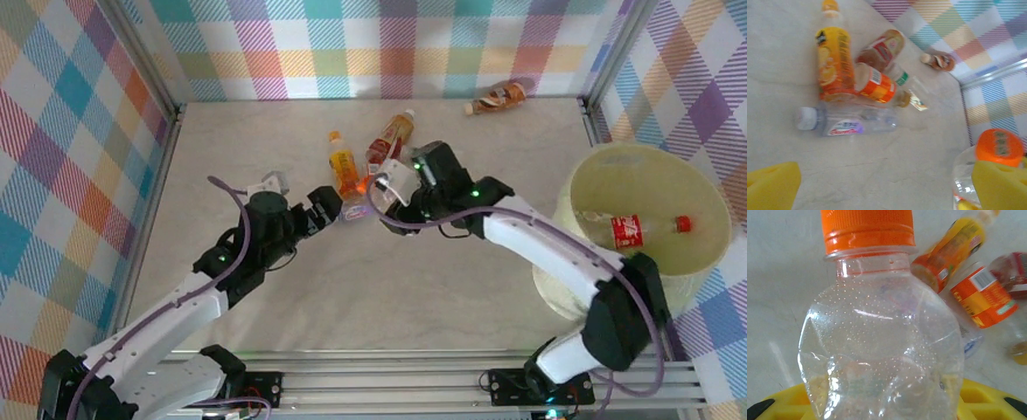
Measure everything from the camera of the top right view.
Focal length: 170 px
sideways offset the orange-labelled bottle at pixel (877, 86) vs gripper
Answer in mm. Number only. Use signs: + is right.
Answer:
-14
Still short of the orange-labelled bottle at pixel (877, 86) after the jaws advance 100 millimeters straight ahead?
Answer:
yes
